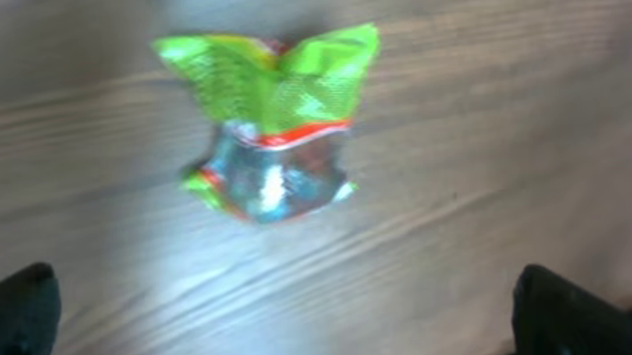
- remaining fingertip advance to the small packet near x=276, y=91?
- 0.176 m
- Are the gripper and the small packet near x=276, y=91 aligned to within 0.0098 m?
- no
